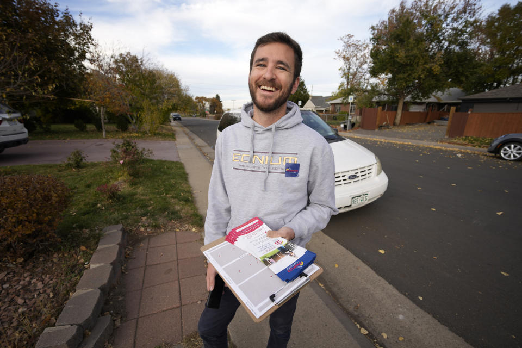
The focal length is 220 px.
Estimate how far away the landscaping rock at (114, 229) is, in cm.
317.4
